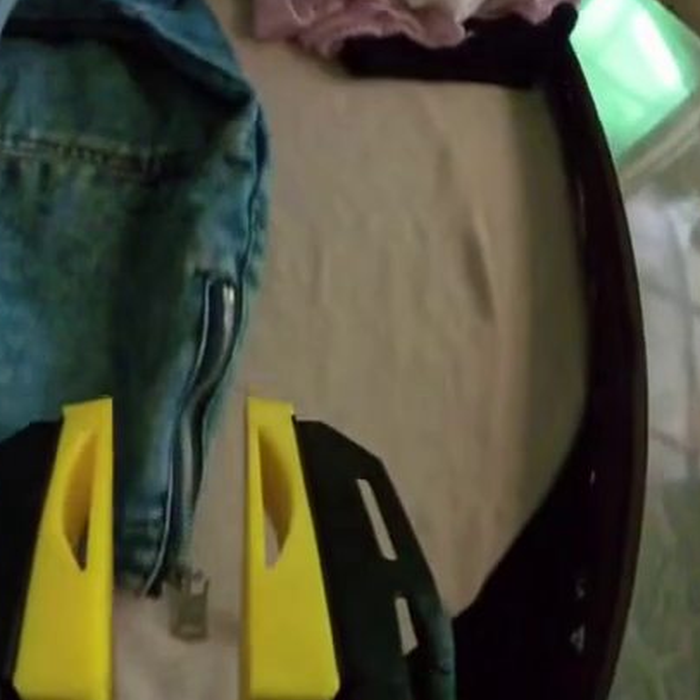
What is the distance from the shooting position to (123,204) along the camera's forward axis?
9.47 inches

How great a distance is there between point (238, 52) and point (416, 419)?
0.286 meters

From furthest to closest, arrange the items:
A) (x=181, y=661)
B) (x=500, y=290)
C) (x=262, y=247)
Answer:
(x=500, y=290)
(x=262, y=247)
(x=181, y=661)

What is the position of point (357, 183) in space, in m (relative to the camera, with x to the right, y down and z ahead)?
(0.009, -0.108, 0.316)

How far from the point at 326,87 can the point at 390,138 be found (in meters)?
0.060

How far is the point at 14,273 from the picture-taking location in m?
0.200

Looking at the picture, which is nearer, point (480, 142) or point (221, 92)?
point (221, 92)

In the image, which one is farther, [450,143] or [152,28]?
[450,143]

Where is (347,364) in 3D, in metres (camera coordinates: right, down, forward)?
(-0.001, 0.008, 0.274)

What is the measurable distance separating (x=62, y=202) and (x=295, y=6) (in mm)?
237

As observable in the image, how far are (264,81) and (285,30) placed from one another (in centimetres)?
5.4

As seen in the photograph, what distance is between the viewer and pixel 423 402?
285mm

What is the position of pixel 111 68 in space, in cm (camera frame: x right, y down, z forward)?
(-14.1, -19.4, 26.7)

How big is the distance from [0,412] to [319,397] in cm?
16.4

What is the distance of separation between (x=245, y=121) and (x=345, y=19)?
155 mm

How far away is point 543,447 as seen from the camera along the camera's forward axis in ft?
1.019

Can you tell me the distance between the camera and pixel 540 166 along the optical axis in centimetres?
39.1

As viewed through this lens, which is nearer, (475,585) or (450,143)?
(475,585)

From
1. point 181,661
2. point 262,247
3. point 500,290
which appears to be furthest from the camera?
point 500,290

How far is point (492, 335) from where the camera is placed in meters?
0.317

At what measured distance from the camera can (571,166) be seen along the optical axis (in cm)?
40.5

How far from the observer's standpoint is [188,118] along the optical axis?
0.267m

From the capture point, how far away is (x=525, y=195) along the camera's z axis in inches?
14.59
